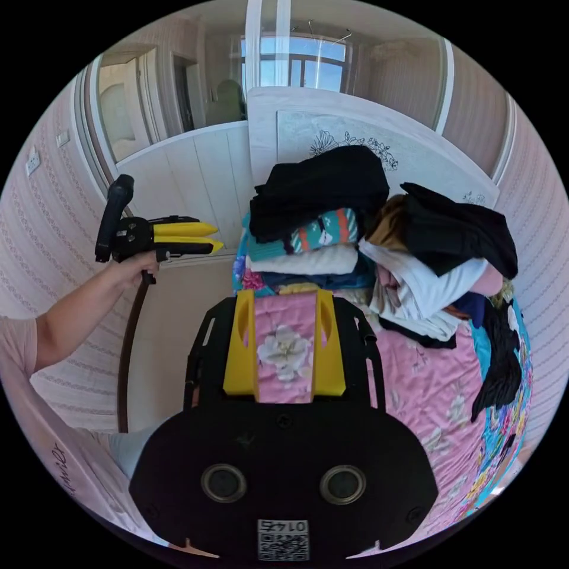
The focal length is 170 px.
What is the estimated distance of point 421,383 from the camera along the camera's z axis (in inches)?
12.26

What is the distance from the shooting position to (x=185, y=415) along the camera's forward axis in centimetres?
4.2

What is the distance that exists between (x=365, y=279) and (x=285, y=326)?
263mm

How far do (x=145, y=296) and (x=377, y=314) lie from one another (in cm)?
159.4

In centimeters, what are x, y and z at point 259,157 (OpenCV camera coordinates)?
(-9.8, -48.3, 49.3)

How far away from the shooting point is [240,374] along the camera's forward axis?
6.4cm

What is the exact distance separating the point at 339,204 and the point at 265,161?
0.369 meters

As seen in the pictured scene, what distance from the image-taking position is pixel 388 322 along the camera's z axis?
1.278ft

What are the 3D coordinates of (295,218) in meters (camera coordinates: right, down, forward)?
(0.022, -0.165, 0.364)

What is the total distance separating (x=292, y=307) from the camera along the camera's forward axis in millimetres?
439

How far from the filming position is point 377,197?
32.5 cm

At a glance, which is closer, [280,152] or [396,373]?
[396,373]

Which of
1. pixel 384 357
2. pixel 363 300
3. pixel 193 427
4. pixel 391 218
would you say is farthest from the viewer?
pixel 363 300

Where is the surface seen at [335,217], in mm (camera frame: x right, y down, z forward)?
(119, -175, 372)

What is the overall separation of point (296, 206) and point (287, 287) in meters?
0.216

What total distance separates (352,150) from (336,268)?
1.148 feet

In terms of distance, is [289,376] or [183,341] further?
[183,341]

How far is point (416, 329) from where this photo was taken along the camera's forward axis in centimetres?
34.8

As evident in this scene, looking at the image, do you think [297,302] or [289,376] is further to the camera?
[297,302]

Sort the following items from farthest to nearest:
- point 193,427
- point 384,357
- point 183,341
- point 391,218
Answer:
point 183,341 > point 384,357 > point 391,218 > point 193,427

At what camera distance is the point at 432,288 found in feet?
0.885

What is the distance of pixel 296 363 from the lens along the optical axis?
14.30 inches

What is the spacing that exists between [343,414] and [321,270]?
1.291ft
